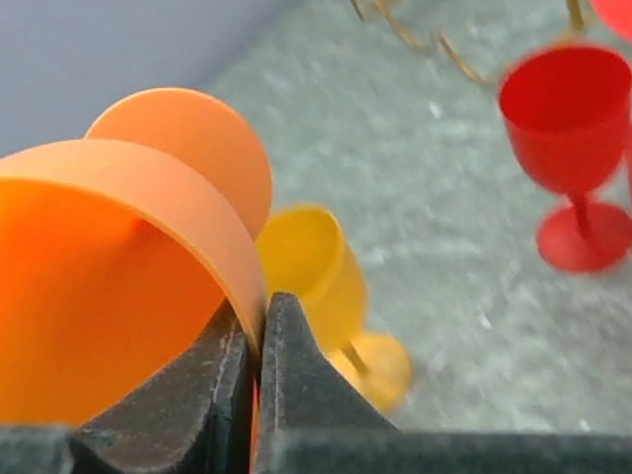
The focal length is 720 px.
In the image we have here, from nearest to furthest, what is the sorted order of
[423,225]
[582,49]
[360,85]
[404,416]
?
[582,49], [404,416], [423,225], [360,85]

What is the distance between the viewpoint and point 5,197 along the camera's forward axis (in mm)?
147

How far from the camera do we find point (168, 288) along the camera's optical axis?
0.184 meters

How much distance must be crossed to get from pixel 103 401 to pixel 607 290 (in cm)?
47.2

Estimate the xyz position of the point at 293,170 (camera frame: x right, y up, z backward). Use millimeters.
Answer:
(-25, 71, -770)

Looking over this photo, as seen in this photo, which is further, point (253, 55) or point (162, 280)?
point (253, 55)

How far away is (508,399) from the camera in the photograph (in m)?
0.531

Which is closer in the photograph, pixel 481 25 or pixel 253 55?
pixel 481 25

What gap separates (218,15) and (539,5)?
1.321ft

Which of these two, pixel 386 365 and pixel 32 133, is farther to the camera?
pixel 32 133

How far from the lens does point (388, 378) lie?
0.573 metres

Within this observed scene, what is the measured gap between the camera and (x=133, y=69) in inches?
34.60

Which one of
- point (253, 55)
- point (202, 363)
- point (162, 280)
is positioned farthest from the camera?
point (253, 55)

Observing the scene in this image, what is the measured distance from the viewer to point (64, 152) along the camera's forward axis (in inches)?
4.96

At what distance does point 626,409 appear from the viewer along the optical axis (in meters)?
0.497

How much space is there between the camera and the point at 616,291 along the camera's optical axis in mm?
551

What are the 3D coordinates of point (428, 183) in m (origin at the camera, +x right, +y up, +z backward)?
(0.105, 0.051, -0.687)

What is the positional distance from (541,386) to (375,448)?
53.0 cm

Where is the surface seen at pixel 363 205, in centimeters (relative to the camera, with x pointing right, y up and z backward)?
(4.5, 3.1, -70.4)

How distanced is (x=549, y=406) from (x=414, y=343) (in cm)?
11.6

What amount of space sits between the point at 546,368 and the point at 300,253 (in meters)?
0.200

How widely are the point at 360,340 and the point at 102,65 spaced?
18.85 inches

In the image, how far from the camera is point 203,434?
0.076 m
